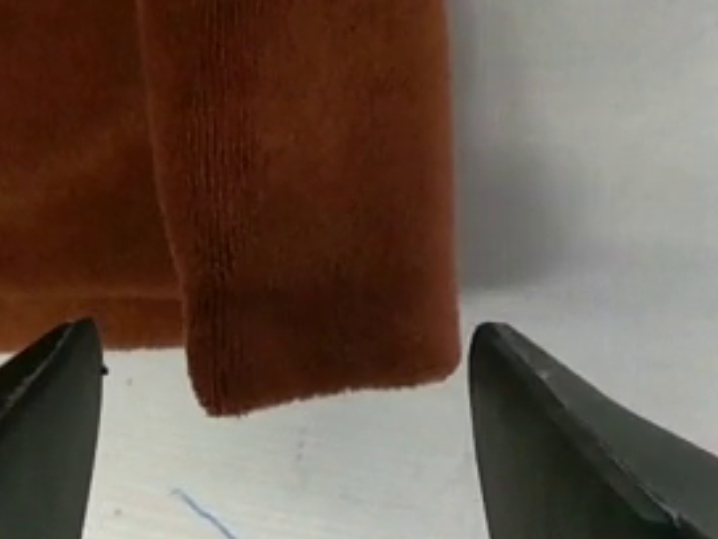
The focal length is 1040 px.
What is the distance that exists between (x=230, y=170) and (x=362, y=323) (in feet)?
0.11

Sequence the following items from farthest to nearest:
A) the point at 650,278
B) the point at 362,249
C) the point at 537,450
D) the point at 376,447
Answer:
the point at 376,447 → the point at 650,278 → the point at 362,249 → the point at 537,450

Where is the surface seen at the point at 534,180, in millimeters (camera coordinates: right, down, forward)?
(33, -17, 197)

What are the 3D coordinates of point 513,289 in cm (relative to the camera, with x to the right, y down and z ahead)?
(3.0, 0.4, 20.5)

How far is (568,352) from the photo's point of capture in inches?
8.13

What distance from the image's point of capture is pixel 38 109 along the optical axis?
0.21 metres

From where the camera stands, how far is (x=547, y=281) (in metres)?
0.20

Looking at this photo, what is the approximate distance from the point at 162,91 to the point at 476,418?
7.6 cm

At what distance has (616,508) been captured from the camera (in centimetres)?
8.7

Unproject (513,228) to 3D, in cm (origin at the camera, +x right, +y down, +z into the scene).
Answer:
(2.9, -0.8, 20.1)

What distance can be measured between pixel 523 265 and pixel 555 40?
0.142 ft

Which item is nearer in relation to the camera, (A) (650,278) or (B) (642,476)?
(B) (642,476)

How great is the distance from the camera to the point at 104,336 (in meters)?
0.23

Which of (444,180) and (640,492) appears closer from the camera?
(640,492)

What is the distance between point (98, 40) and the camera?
19.9 centimetres

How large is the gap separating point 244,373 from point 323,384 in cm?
1.4

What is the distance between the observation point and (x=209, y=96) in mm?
173

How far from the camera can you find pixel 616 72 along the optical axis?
186 millimetres

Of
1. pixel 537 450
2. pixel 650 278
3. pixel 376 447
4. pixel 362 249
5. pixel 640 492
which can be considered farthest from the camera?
pixel 376 447

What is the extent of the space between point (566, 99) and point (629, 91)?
0.036 ft

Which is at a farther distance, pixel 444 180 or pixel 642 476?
pixel 444 180

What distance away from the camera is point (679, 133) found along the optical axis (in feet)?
0.61

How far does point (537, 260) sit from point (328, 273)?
5.0 cm
